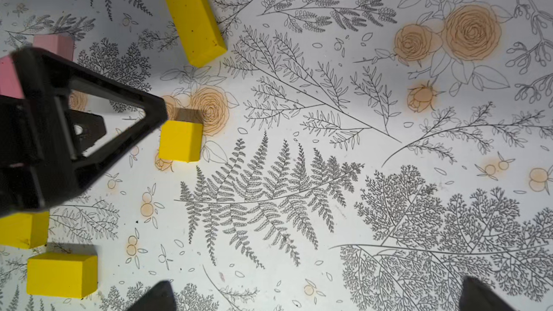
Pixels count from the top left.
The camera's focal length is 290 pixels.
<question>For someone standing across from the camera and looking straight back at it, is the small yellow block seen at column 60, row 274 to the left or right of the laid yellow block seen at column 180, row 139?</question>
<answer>right</answer>
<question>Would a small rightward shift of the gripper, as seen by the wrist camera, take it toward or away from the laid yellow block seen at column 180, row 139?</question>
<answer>away from</answer>
